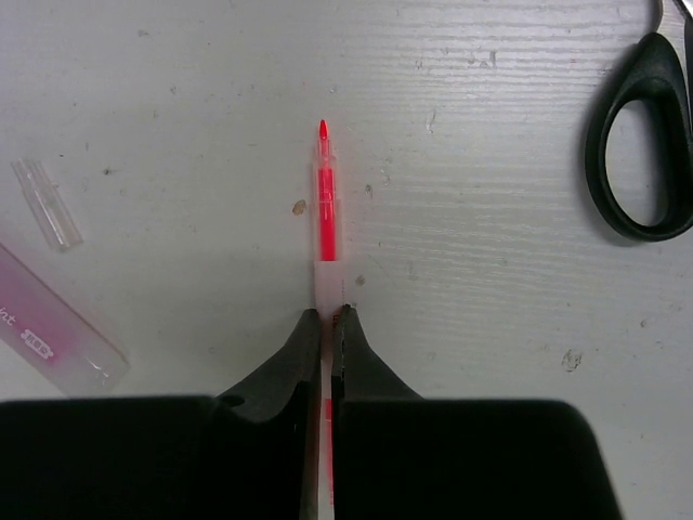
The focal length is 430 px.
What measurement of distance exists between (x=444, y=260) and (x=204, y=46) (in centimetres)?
10.8

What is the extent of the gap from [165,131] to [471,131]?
10.3 centimetres

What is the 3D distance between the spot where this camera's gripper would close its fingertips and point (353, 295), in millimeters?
11

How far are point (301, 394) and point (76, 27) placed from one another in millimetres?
148

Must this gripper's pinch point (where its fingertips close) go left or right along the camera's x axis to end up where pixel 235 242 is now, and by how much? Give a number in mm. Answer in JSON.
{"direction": "left", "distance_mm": 35}

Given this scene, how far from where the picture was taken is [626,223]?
132 millimetres

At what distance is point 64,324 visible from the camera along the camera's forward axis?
15.4 cm

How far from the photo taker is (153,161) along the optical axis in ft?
0.49

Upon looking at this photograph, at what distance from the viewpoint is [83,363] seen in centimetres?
15.6

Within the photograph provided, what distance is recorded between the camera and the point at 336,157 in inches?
5.64

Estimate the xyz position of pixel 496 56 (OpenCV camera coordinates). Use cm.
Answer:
(4.7, -6.5, 13.4)

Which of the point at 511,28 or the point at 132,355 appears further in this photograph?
the point at 132,355

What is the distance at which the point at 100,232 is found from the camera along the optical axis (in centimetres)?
15.4

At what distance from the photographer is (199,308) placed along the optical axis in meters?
0.16

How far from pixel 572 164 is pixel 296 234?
0.09 meters

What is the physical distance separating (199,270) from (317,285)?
43 millimetres

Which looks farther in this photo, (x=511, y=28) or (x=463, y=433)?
(x=511, y=28)

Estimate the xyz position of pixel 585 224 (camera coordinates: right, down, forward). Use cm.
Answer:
(7.8, -1.3, 14.0)

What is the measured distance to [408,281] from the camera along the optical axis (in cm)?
14.8

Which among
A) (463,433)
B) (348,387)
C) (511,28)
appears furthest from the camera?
(511,28)

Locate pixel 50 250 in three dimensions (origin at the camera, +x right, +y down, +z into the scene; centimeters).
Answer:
(-11.1, -0.5, 15.7)

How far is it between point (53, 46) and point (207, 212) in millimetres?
76

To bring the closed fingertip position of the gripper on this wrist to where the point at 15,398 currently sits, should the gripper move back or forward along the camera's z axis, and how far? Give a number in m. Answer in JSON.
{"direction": "forward", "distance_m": 0.019}

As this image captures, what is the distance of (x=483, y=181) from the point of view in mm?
141

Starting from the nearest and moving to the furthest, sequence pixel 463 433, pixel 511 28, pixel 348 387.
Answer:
pixel 463 433
pixel 348 387
pixel 511 28

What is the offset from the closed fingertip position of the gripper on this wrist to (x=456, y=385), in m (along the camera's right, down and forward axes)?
(0.044, 0.025, 0.004)

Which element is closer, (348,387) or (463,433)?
(463,433)
